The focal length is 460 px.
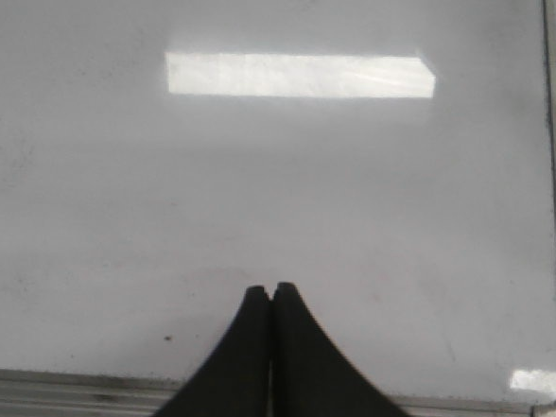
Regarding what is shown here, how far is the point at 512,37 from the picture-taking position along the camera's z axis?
0.161 metres

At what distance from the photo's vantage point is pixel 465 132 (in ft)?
0.516

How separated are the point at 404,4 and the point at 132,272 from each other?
132 mm

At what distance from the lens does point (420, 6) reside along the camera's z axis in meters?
0.164

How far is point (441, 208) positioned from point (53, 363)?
13.3cm

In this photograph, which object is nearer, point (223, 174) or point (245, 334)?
point (245, 334)

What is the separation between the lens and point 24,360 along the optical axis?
0.146 meters

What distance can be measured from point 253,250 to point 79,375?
0.066m

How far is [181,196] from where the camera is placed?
6.16 inches

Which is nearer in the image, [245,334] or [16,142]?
[245,334]

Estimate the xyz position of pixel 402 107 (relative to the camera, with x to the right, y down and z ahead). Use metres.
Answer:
(0.043, -0.035, 0.159)

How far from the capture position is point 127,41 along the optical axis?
0.161 meters

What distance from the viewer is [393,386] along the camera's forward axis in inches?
5.78

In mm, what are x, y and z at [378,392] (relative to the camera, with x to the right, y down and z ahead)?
(15, 28, 71)

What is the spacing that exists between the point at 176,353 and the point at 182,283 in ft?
0.072

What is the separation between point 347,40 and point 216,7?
4.8cm

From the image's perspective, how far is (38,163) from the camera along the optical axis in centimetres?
15.5

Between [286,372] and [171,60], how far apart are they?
0.393 ft

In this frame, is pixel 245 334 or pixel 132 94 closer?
pixel 245 334

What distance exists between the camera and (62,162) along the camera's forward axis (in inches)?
6.13

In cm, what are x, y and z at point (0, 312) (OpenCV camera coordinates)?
(-8.9, 3.3, 15.0)
